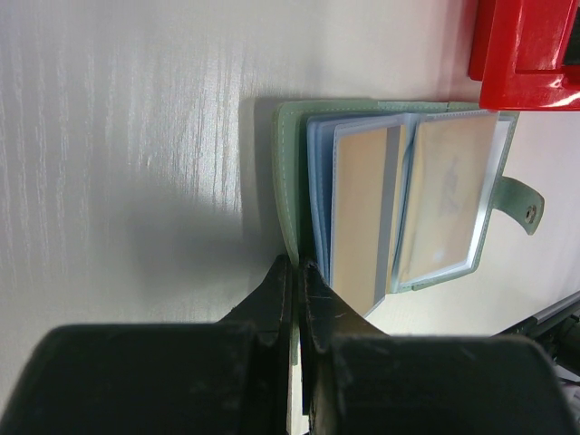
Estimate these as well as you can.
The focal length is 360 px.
Q: Give me the depth of point (177, 96). Report lengths in centimetres. Tell me briefly.
A: 10.4 centimeters from the camera.
Q: whats closer to the camera point (120, 123) or point (331, 184)
Answer in a sentence.
A: Point (120, 123) sits closer.
Q: Give me the range from the camera to point (107, 135). Report lengths in centimetres. Tell me briefly.
A: Looks like 9.7 centimeters.
Q: Quick one: depth of point (350, 156)? Report lengths in centimetres. Tell me briefly.
A: 12.5 centimeters from the camera.
